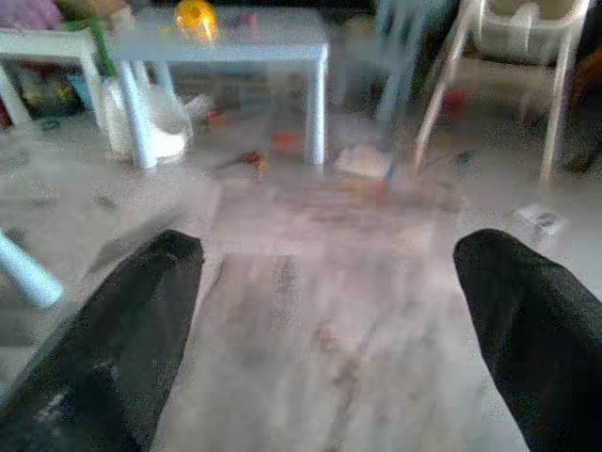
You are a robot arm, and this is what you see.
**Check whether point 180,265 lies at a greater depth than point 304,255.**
no

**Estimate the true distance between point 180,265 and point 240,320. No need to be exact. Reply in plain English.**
It's about 0.92 meters.

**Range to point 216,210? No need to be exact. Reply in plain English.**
The camera is 1.26 meters from point 216,210.

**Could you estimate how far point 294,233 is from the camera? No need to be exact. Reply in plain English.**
That's 1.19 meters.

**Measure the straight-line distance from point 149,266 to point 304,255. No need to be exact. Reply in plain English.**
approx 1.06 meters

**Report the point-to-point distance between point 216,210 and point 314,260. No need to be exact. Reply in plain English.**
The distance is about 0.38 meters.

